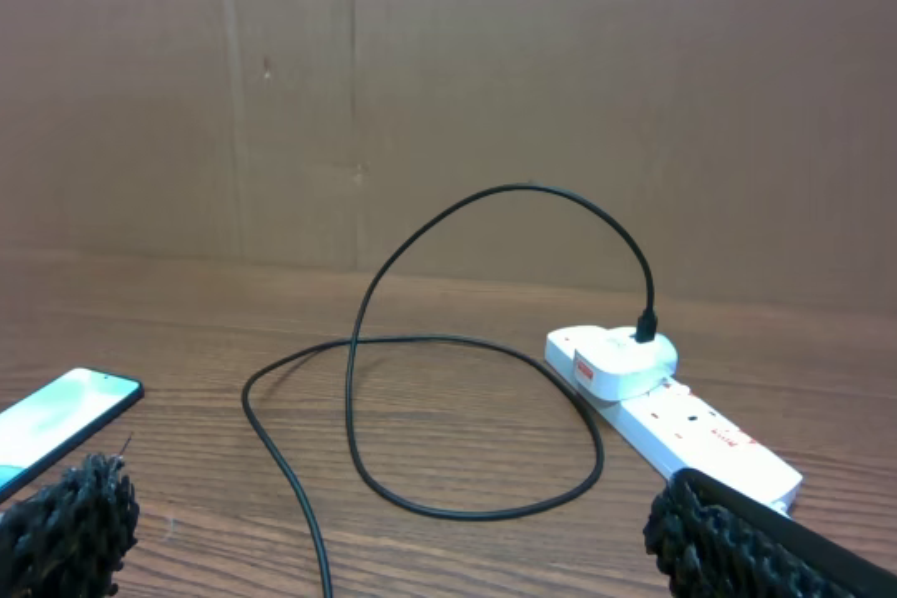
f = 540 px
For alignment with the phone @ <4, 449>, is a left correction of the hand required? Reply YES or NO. YES
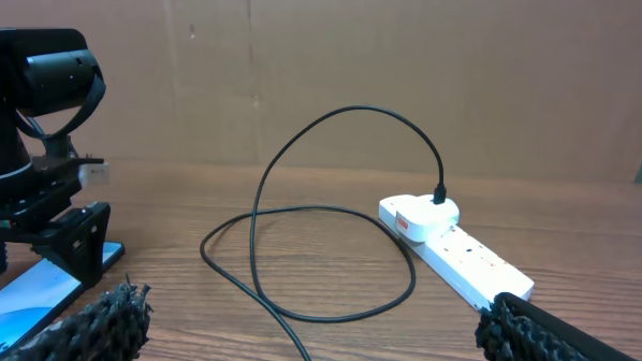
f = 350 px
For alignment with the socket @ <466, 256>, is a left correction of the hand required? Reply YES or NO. NO
